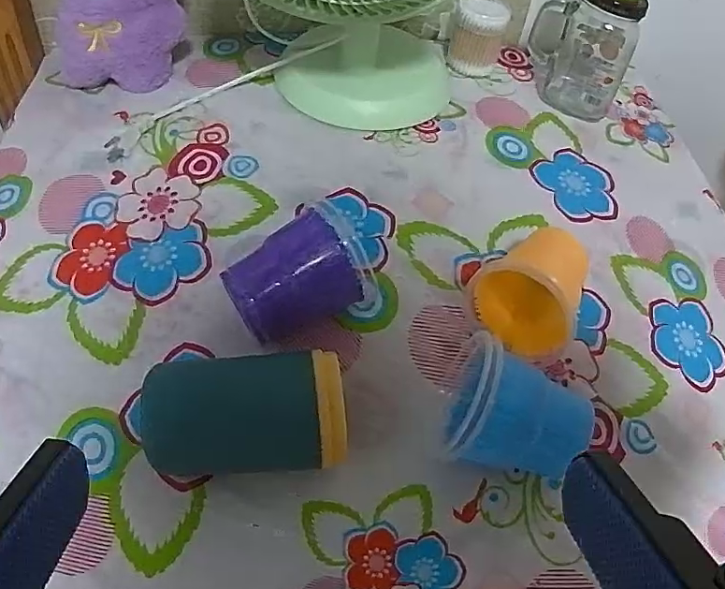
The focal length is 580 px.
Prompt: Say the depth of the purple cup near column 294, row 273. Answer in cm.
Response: approx. 33.6 cm

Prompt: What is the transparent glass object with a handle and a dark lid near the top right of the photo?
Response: It is a glass mason jar mug.

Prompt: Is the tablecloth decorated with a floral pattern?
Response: Yes, it is.

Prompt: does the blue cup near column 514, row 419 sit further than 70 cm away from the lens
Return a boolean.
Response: false

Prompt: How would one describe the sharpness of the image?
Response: The image is somewhat soft and lacks fine detail, although the main objects remain clearly recognisable.

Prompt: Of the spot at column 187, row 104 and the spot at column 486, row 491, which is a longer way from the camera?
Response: the spot at column 187, row 104

